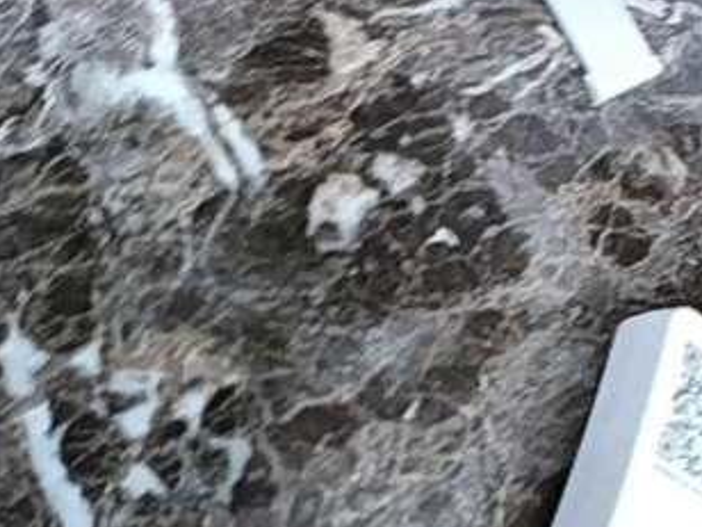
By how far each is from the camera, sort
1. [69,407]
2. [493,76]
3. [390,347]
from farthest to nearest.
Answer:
1. [493,76]
2. [390,347]
3. [69,407]

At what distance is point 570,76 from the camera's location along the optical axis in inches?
7.17

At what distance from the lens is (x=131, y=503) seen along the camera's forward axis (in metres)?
0.13

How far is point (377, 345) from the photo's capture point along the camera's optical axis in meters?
0.15

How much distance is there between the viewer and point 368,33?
163 millimetres

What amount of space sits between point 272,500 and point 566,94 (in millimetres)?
114

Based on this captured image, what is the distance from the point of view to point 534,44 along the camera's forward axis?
0.589ft

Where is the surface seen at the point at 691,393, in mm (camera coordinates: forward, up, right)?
(149, -25, 70)

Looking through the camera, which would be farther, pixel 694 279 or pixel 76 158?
pixel 694 279

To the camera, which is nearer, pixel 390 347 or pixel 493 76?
pixel 390 347

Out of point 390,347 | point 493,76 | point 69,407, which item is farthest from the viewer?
point 493,76

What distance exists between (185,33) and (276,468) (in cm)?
8.5

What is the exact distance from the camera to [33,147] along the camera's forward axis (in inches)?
5.20

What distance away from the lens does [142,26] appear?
14.4cm

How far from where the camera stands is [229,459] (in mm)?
134

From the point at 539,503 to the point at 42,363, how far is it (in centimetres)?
10.3

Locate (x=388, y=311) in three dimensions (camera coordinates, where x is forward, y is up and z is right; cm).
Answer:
(15.1, -0.9, 0.7)

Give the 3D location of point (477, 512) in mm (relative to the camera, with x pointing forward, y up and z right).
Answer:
(150, -49, 26)

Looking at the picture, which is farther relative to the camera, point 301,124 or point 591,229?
point 591,229

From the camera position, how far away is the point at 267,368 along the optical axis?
0.14 m

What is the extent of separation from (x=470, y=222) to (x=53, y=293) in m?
0.08

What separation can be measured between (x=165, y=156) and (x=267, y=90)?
0.03 m

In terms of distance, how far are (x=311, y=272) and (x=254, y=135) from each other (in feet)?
0.09
